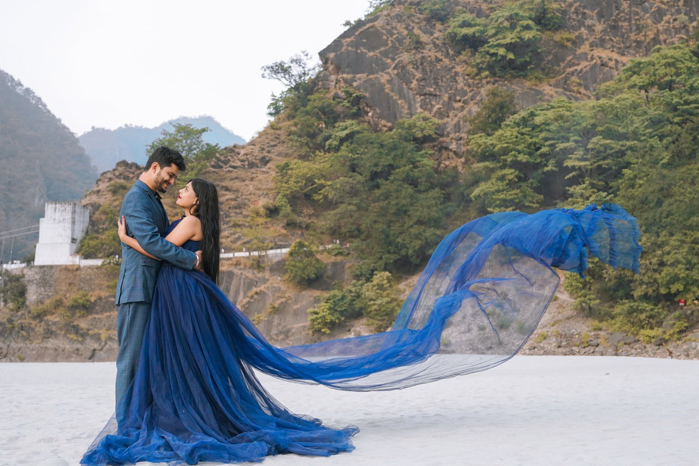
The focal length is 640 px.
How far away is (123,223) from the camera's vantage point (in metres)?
4.40

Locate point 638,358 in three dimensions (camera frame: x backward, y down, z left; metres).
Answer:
(-16.23, 3.25, -7.47)

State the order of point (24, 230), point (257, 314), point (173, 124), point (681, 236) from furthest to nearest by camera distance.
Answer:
point (24, 230) → point (173, 124) → point (257, 314) → point (681, 236)

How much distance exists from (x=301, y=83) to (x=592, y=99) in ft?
54.1

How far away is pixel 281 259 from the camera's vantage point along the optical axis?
27.3 meters

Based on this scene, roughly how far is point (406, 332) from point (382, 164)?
78.8ft

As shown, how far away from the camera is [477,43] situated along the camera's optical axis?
111 ft

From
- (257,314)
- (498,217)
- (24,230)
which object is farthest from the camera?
(24,230)

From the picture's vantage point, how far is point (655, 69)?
26.2 metres

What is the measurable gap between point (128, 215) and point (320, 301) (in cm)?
2093

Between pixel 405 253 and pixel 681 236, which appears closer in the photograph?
pixel 681 236

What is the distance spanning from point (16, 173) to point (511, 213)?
7183 centimetres

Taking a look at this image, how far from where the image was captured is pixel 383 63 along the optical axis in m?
33.6

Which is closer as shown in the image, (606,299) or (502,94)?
(606,299)

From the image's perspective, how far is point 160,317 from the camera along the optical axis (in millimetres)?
4220

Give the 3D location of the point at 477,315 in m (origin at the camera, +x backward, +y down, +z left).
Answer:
(-4.97, 0.65, -1.01)

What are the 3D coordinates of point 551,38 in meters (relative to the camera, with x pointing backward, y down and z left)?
(-34.11, -10.47, -10.87)

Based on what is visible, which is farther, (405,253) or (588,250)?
(405,253)

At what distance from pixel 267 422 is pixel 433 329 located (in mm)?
1413

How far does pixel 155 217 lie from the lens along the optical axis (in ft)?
14.6

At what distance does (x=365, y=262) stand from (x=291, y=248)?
10.8ft

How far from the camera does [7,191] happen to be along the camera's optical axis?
6464cm

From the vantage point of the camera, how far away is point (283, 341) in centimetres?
2475
